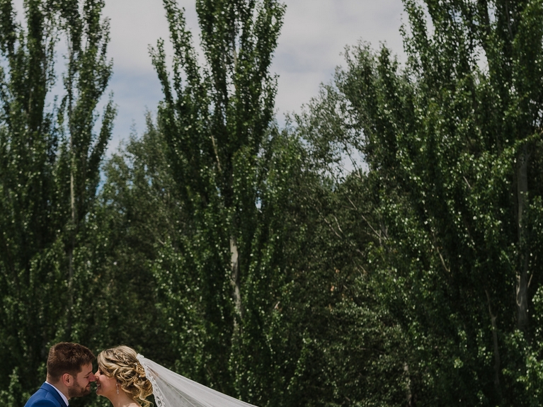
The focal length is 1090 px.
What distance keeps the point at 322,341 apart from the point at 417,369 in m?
2.65

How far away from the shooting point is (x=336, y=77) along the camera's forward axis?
1353 inches

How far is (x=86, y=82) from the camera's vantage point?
86.3 feet

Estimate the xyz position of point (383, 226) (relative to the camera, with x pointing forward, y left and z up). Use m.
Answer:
(31.42, -3.12, -0.67)

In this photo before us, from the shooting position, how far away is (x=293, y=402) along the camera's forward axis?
916 inches

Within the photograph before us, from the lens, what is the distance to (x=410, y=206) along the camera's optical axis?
2169cm

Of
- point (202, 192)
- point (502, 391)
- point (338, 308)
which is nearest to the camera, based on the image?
point (502, 391)

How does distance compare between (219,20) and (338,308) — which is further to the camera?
(338,308)

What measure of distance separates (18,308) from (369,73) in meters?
9.73

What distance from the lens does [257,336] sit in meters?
22.6

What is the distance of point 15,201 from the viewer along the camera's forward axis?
998 inches

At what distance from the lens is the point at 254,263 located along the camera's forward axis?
2298 centimetres

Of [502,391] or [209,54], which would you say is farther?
[209,54]

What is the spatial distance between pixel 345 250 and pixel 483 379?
1244 centimetres

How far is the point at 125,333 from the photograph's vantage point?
32.6 metres

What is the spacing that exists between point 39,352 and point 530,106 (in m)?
11.9

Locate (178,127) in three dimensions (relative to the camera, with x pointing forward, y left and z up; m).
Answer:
(24.04, 2.05, 1.66)

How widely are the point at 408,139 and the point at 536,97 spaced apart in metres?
2.62

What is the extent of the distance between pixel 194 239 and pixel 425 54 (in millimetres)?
6148

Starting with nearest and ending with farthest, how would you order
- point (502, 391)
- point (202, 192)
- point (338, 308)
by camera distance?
point (502, 391), point (202, 192), point (338, 308)

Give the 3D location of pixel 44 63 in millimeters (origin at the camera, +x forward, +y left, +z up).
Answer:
(26408, 5495, 3391)

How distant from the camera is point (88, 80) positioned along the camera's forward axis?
2631 cm
